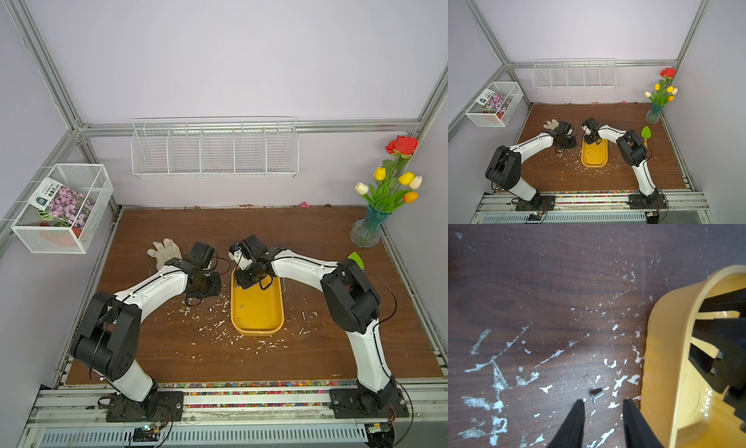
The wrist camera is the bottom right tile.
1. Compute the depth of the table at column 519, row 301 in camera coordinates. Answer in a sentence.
Seen from the camera, the table at column 519, row 301 lies at a depth of 11.5 centimetres.
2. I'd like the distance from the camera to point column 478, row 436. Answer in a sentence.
Seen from the camera, point column 478, row 436 lies at a depth of 12.7 centimetres.
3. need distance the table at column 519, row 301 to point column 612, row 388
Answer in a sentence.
distance from the table at column 519, row 301 to point column 612, row 388 is roughly 13.3 centimetres
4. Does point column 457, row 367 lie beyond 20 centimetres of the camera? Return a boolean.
False
